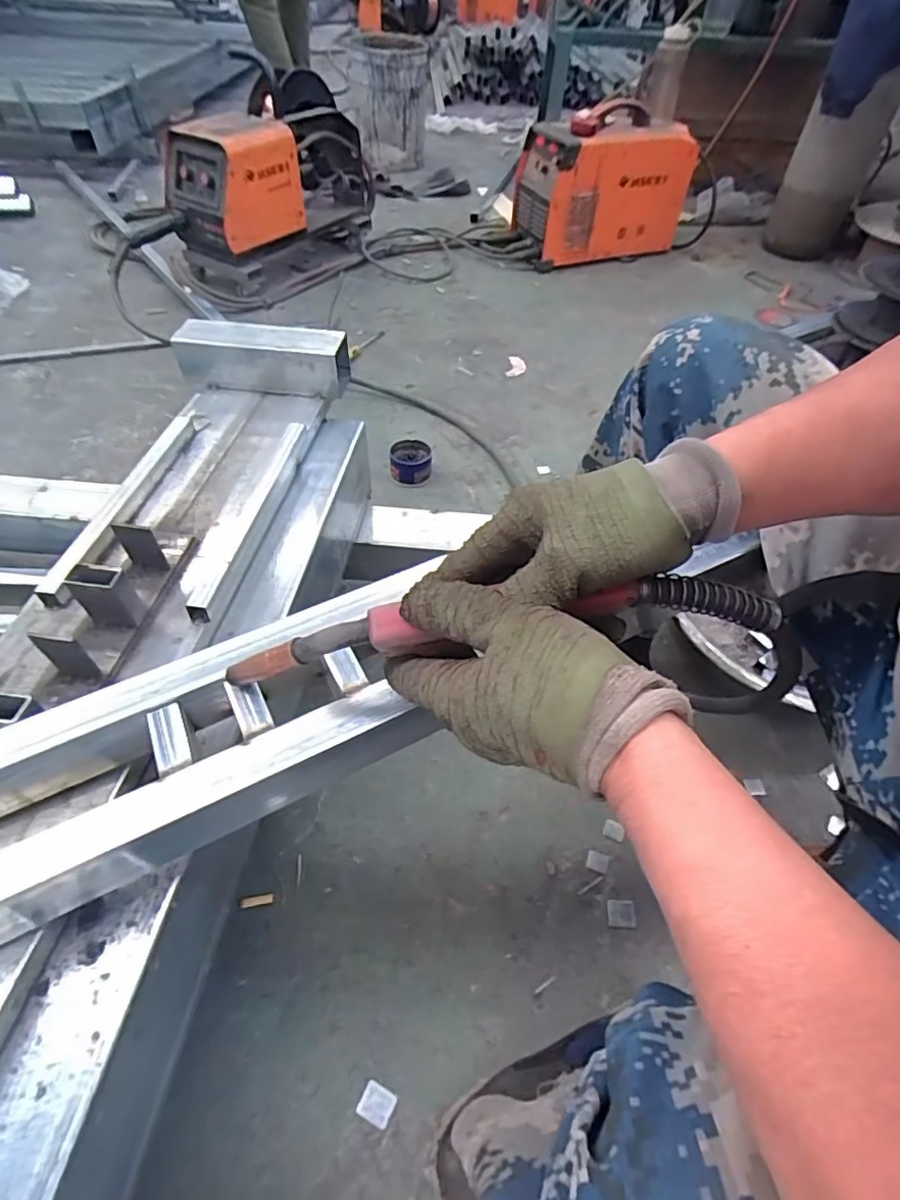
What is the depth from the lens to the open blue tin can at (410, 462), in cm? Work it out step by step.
Opposite edges: (410, 439), (410, 486)
Physical size across the line of sight: about 8.9 cm
Size in pixels = 486 - 439 = 47 px
Focal length: about 580 px
Distance = focal length * physical size / size in pixels = 580 * 8.9 / 47 = 109.8 cm
